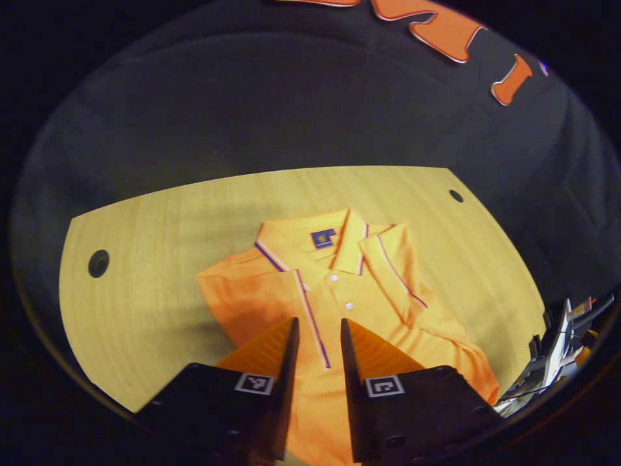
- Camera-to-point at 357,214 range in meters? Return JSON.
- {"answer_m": 0.362}
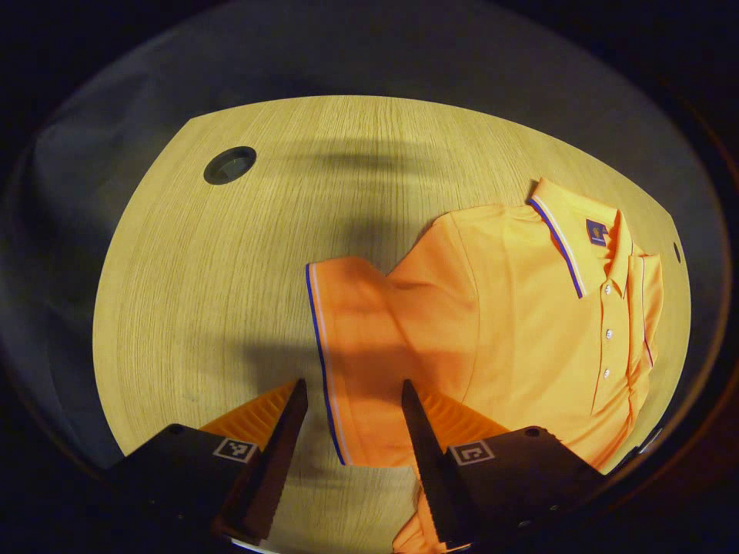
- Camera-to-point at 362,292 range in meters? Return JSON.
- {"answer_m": 0.161}
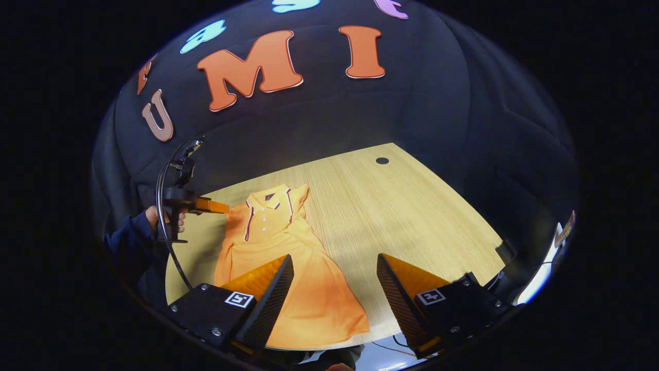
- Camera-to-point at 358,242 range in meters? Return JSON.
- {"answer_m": 0.360}
